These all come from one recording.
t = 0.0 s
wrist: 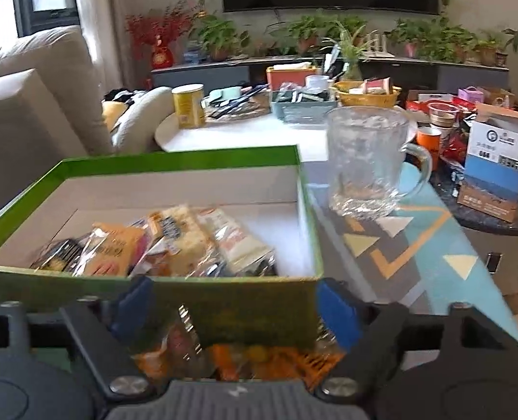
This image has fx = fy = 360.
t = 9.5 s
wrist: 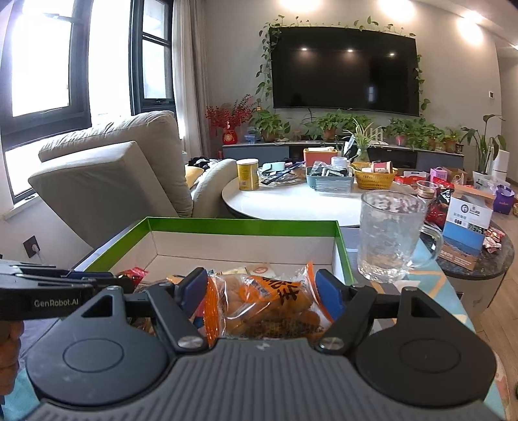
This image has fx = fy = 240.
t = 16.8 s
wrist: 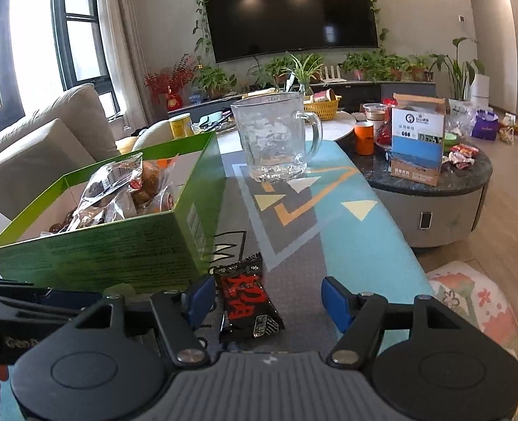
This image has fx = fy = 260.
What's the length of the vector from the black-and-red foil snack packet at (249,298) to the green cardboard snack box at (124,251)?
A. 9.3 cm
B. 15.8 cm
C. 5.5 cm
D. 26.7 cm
A.
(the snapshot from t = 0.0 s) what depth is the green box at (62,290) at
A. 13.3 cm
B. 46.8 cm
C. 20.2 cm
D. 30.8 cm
C.
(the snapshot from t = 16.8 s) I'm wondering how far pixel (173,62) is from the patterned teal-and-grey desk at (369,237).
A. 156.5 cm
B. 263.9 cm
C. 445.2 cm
B.
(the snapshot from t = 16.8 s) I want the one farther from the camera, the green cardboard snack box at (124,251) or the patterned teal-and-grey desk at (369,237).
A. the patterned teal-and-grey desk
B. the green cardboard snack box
A.
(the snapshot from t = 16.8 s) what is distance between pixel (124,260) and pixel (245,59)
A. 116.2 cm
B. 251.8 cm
B.
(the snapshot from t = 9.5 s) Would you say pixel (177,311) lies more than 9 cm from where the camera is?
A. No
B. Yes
A.
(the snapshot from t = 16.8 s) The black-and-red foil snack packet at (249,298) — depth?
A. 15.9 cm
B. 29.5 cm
A.
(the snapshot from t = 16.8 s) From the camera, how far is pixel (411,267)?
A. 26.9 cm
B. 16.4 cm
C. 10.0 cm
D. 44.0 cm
B.
